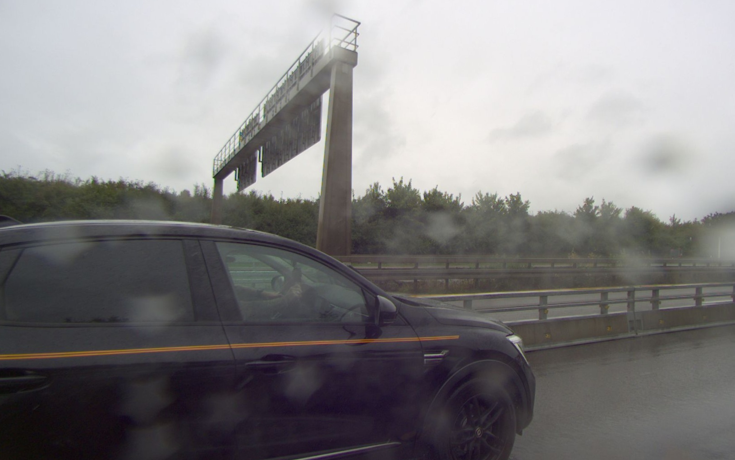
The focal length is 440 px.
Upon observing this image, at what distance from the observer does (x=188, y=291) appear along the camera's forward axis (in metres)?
2.73

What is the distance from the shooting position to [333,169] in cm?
1445

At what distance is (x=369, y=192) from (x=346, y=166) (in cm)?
3047

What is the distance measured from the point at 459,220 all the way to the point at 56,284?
47.4 meters

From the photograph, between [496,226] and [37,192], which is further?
[496,226]

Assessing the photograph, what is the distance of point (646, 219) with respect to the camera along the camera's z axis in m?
64.1

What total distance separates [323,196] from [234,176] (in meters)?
19.7

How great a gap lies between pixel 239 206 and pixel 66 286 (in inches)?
1400

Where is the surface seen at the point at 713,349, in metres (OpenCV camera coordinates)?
(6.77, 2.24, 8.34)

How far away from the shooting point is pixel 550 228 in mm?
52181

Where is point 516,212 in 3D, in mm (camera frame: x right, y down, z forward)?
(17727, -1957, 51983)

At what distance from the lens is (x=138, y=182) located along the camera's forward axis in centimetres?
4037

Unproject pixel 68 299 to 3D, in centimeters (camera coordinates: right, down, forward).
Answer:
(-164, 37, 250)

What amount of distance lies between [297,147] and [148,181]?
20208 millimetres

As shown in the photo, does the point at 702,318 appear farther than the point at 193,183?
No

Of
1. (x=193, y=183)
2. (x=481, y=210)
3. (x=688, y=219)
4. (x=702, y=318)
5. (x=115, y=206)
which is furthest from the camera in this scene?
(x=688, y=219)

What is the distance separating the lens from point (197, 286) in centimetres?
215

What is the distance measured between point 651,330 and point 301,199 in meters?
40.6

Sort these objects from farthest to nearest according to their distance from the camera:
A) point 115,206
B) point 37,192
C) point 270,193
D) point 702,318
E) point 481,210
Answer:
point 481,210, point 270,193, point 115,206, point 37,192, point 702,318

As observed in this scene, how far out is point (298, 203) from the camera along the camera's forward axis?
40.0 m

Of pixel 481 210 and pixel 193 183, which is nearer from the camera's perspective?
pixel 193 183

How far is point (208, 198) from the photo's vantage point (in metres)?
37.2

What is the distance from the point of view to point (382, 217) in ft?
148
